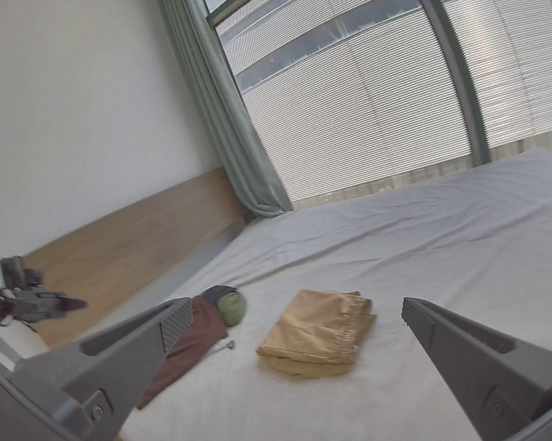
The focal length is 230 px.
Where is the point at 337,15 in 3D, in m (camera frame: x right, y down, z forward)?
(0.347, -1.201, 0.979)

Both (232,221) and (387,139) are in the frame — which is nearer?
(387,139)

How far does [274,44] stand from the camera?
121.4 centimetres

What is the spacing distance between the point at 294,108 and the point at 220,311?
124.7cm

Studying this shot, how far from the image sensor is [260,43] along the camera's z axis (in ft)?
4.089

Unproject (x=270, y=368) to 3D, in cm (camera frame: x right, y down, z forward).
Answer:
(-2.0, 35.9, 51.0)

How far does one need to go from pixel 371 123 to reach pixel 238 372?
4.483 feet

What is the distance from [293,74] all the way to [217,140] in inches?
27.65

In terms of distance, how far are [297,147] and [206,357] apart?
129.7 centimetres

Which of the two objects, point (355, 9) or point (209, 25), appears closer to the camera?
point (355, 9)

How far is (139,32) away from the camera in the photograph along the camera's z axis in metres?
1.155

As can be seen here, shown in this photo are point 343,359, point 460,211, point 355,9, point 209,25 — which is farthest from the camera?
point 209,25

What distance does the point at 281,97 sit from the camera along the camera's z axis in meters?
1.366

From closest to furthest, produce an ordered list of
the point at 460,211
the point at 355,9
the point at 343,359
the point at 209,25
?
1. the point at 343,359
2. the point at 460,211
3. the point at 355,9
4. the point at 209,25

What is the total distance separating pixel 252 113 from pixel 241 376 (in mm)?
1513

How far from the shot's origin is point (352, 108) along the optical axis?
4.001 feet

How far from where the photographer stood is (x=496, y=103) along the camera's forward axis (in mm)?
783

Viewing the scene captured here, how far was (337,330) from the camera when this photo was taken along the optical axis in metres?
0.480

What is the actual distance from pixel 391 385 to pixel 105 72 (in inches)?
71.00

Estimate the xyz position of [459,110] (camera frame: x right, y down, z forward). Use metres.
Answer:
(1.066, -0.607, 0.962)

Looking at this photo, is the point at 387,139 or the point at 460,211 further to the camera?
the point at 387,139

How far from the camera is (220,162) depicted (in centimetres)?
168.3

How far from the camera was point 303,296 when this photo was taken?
67.7 centimetres
